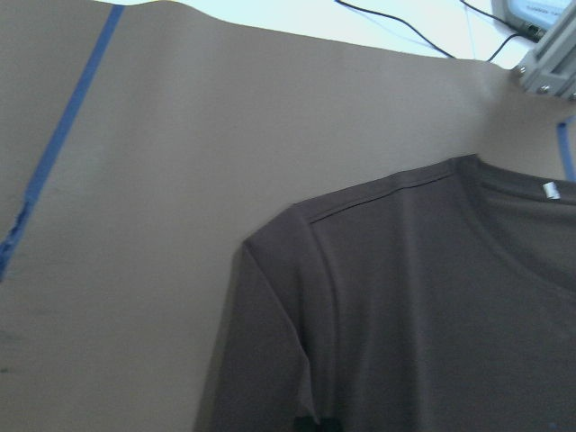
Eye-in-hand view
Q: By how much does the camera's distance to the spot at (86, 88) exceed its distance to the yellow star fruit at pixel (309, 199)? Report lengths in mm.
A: I'd need a view that shows the yellow star fruit, and this one doesn't.
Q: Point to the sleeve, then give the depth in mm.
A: (270, 342), 255 millimetres
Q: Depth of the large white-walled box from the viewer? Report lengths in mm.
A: I can't answer that: there isn't a large white-walled box in the photo.
